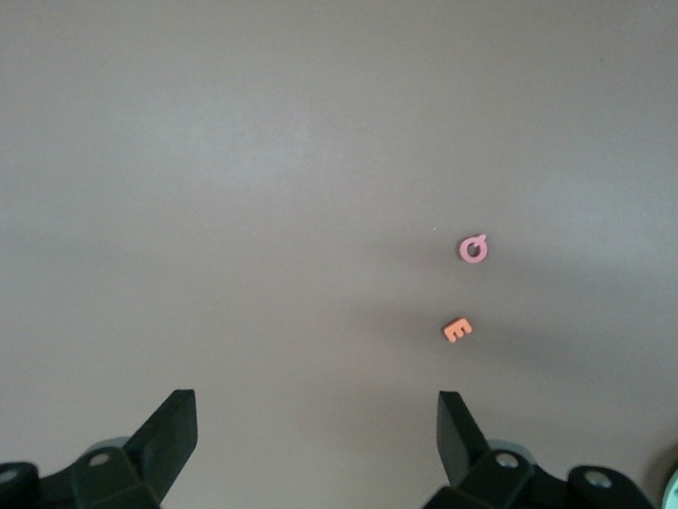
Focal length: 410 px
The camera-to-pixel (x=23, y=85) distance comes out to 540 mm.
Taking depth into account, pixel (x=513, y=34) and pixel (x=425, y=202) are 222 mm apart.
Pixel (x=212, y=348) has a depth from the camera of 569 mm.
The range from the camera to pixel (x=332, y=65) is 506 mm.
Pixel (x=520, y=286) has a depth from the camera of 524 mm.
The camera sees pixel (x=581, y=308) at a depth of 523 mm.
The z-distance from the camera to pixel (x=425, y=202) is 520 mm.
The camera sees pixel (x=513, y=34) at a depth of 486 mm.
